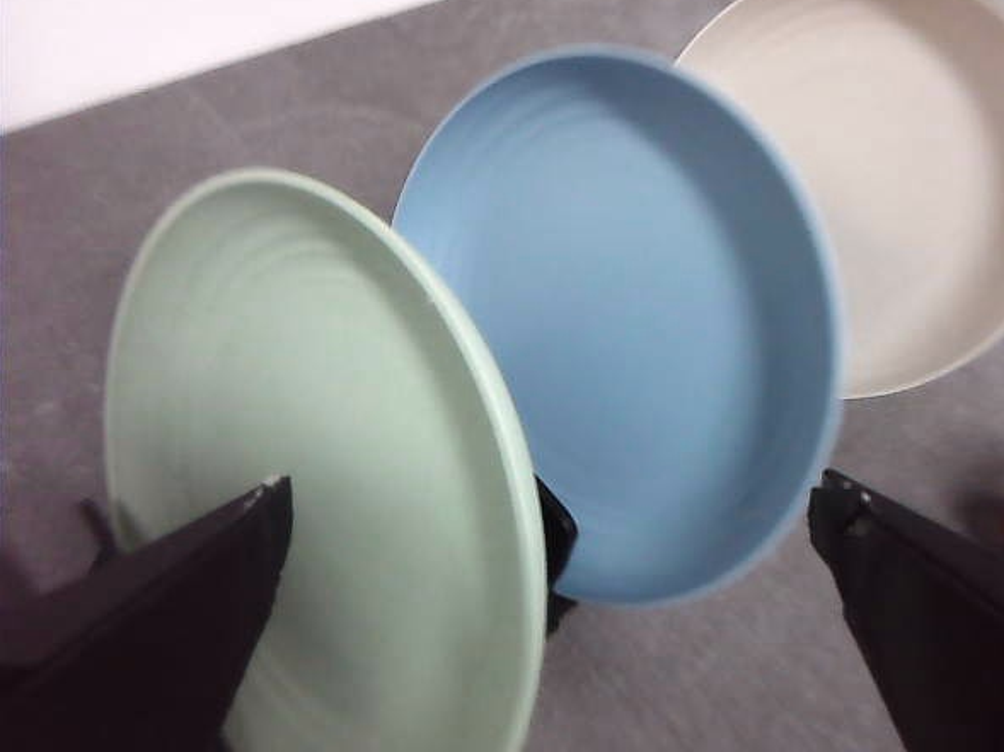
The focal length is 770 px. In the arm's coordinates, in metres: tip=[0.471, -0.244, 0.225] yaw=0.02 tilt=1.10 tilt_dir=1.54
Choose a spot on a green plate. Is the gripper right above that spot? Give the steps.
Green plate: at (288, 341)
Going straight down, the gripper lands at: (533, 649)
Offset right in the image ≈ -0.081 m
Offset up in the image ≈ 0.103 m
Image right, in the arm's axes = (cos(yaw), sin(yaw)) = (cos(0.02), sin(0.02)) = (1.000, 0.020)
Image up, in the arm's axes = (-sin(yaw), cos(yaw)) = (-0.020, 1.000)
Move = offset right × image right + offset up × image up = -0.081 × (1.000, 0.020) + 0.103 × (-0.020, 1.000) = (-0.083, 0.101) m
Goal = tip + move = (0.471, -0.244) + (-0.083, 0.101) = (0.388, -0.143) m
Distance to move = √((-0.083)² + 0.101²) = 0.131 m
Lined up (within 0.02 m)? 0.131 ≥ 0.02, so no
